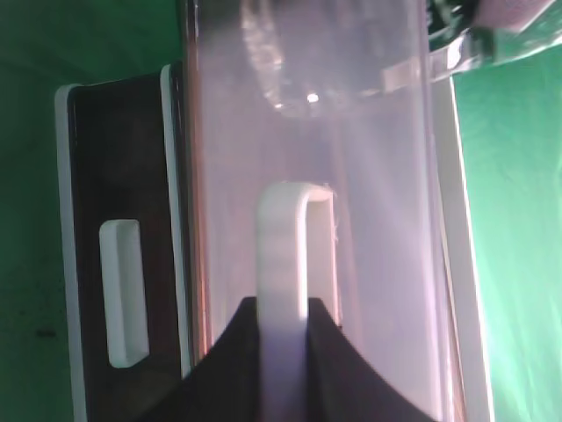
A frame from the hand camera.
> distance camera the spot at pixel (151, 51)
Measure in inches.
Estimated at 21.7 inches.
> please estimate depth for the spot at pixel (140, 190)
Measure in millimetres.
Its depth is about 331 millimetres.
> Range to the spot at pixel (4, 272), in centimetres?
Around 28.7 centimetres.
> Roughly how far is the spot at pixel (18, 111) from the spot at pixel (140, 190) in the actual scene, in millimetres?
Straight line: 106 millimetres.
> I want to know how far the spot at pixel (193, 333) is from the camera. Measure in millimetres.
I'd estimate 302 millimetres.
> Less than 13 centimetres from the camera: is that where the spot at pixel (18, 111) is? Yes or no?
no
